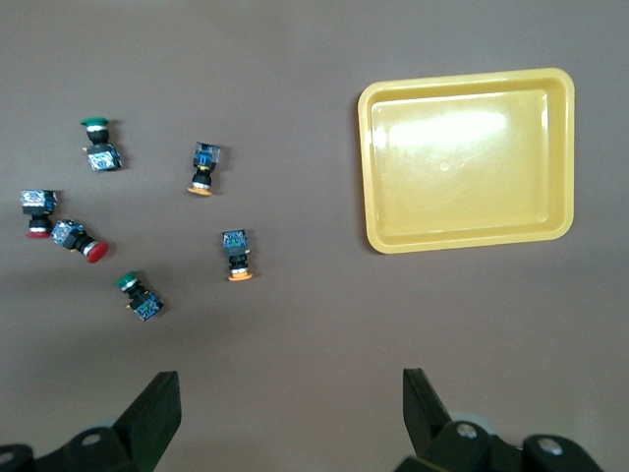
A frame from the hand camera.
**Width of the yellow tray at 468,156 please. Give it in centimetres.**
Approximately 33.3 centimeters

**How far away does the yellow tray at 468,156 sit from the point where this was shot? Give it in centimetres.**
Approximately 61.0 centimeters

